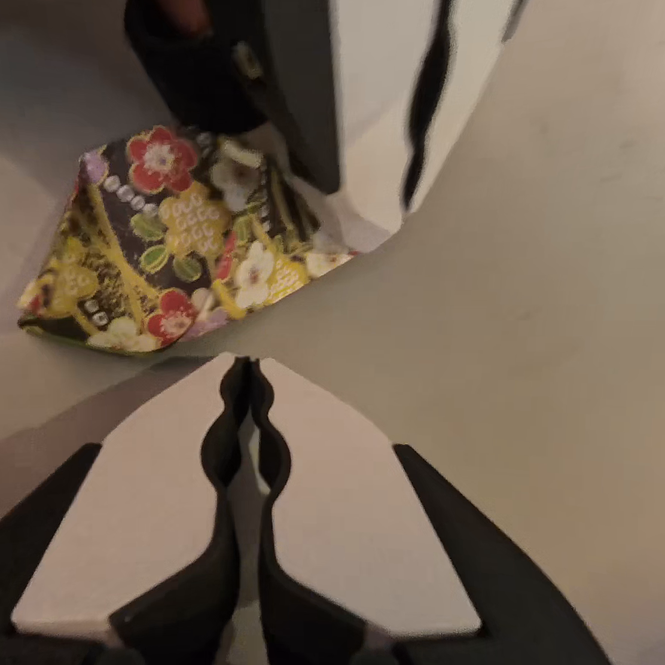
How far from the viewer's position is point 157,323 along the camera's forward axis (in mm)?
132

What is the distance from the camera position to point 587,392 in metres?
0.20

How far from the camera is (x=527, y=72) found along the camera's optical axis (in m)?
0.22

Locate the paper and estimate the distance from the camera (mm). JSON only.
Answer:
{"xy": [174, 252], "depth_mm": 136}

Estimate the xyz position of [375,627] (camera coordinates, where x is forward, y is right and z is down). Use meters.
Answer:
(0.060, 0.005, 0.039)

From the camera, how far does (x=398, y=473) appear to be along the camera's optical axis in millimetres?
88

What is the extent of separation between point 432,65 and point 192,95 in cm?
5.6

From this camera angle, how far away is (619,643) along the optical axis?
0.18 m

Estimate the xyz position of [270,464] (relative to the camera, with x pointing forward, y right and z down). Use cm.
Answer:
(10.0, -1.4, 2.9)

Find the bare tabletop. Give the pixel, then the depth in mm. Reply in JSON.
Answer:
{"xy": [579, 326], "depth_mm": 207}

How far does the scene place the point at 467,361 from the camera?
0.601ft

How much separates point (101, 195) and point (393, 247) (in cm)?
9.7

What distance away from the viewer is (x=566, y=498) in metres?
0.19

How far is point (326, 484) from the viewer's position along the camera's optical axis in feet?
0.27
